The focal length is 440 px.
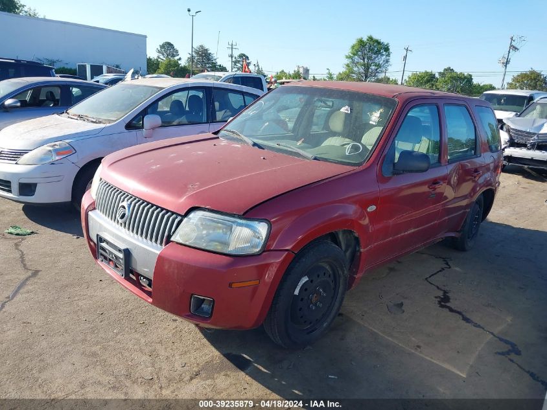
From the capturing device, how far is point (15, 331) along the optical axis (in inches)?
122

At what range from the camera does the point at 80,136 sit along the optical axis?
5233mm

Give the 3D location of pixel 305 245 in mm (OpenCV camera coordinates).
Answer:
(206, 258, 2803)

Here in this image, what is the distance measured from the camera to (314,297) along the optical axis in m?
3.05

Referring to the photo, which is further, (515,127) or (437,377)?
(515,127)

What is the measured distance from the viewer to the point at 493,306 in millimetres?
4013

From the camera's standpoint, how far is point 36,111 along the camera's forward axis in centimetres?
749

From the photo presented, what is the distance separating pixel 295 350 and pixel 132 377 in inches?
43.2

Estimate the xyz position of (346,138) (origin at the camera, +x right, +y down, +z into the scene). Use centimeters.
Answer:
(60, -55, 361)

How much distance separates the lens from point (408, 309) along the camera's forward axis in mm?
3831

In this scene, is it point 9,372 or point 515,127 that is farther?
point 515,127

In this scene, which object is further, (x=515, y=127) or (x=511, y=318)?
(x=515, y=127)

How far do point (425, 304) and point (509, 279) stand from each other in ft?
4.32

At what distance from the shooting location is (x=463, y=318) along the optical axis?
3742 mm

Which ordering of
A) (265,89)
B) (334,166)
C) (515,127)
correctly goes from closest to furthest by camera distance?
(334,166), (515,127), (265,89)

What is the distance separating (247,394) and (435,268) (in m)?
2.89

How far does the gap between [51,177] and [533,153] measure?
30.5ft

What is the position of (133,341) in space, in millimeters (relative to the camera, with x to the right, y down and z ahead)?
(-989, 963, 3093)

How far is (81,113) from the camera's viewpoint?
20.0ft

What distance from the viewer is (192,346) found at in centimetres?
309

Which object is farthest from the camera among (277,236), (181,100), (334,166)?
(181,100)

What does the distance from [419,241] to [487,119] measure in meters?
2.04

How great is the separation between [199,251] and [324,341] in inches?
51.5
